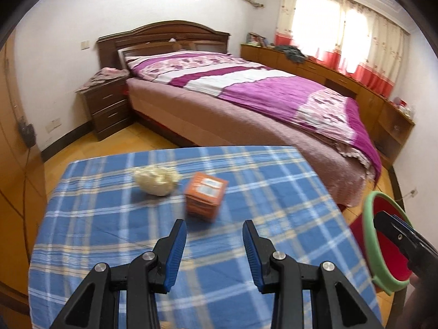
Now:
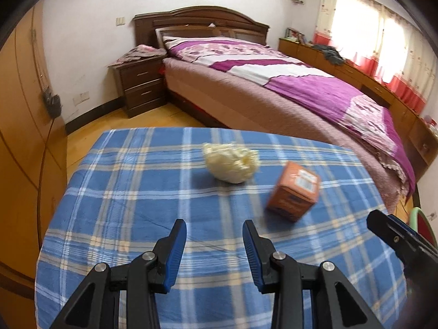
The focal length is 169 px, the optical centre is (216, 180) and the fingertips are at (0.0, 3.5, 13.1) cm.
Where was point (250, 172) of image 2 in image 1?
[171, 185]
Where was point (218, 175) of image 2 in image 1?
[147, 191]
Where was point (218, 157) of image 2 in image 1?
[141, 177]
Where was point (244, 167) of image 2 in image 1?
[162, 182]
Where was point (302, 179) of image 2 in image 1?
[205, 186]
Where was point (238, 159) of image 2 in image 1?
[156, 177]
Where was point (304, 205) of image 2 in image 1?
[209, 208]
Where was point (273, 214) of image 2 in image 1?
[192, 217]
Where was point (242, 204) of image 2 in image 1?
[166, 212]
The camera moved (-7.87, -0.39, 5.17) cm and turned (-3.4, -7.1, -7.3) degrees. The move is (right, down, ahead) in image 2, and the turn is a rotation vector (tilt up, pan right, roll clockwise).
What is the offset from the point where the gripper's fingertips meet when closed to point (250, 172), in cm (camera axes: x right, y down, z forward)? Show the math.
Match in image 1: (171, 185)
Lens distortion: small
Without the rotation = (171, 185) rotated by (3.4, 7.1, 7.3) degrees = (193, 171)
Shift in x = 193 − 250 = -57 px
Pixels from centre = 193 − 216 = -23 px
Depth = (focal length × move right − pixels from centre × move ahead) / shift = (169 × (-7.87) − (-23) × 5.17) / (-57) = (-1330.03 − (-118.91)) / (-57) = -1211.12 / (-57) = 21.2 cm
Right of the camera = (x − centre x) × depth / focal length = (250 − 216) × 21.2 / 169 = 4.3 cm
Down from the camera = (y − centre y) × depth / focal length = (172 − 180) × 21.2 / 169 = -1.0 cm
From the fingertips = (right, down, depth) − fingertips = (4.3, -1.0, 21.2) − (0.0, 3.5, 13.1) = (4.3, -4.5, 8.1) cm
Would the fingertips close on that exact spot? no
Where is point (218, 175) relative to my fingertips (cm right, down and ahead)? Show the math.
Match in image 1: (147, 191)
Lens distortion: too large to triangulate
Depth ≈ 20.5 cm
Right of the camera = (x − centre x) × depth / focal length = (218 − 216) × 20.5 / 169 = 0.2 cm
Down from the camera = (y − centre y) × depth / focal length = (175 − 180) × 20.5 / 169 = -0.6 cm
From the fingertips = (right, down, depth) − fingertips = (0.2, -0.6, 20.5) − (0.0, 3.5, 13.1) = (0.2, -4.1, 7.4) cm
Would the fingertips close on that exact spot? no
